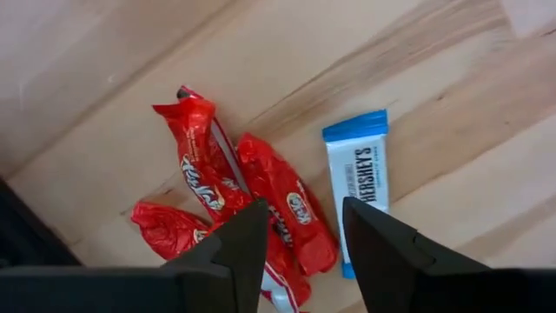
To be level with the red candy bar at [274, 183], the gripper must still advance 3 centimetres.
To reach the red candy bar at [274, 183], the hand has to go left.
